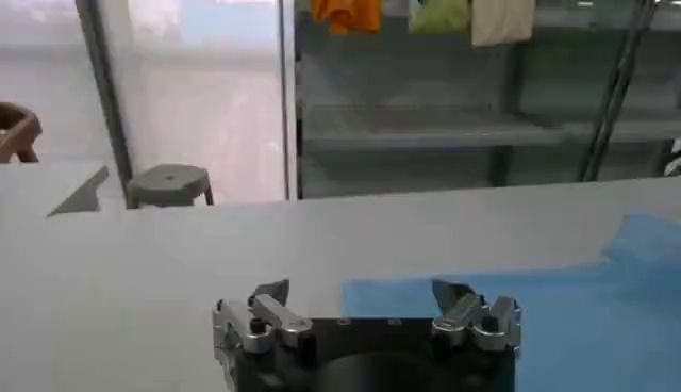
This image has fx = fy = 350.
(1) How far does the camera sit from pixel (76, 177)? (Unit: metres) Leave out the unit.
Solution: 0.55
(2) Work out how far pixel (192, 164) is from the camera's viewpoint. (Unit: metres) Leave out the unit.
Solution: 1.57
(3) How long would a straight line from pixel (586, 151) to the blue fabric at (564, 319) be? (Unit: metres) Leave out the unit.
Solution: 1.06
